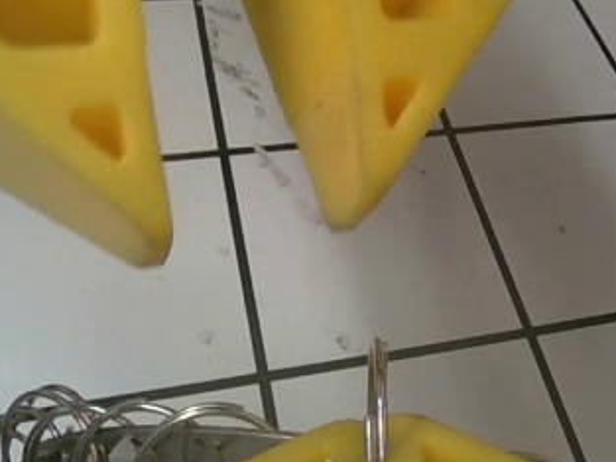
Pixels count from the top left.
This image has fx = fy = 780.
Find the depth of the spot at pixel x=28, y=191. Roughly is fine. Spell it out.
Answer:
nine centimetres
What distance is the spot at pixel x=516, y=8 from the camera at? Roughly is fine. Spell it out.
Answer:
thirty-nine centimetres
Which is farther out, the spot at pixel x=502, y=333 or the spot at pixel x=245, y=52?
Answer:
the spot at pixel x=245, y=52
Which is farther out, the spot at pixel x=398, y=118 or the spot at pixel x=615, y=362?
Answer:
the spot at pixel x=615, y=362
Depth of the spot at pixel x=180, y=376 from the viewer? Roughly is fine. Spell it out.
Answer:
twenty-seven centimetres
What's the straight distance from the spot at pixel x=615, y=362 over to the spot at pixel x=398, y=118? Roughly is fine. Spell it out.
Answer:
twenty-three centimetres
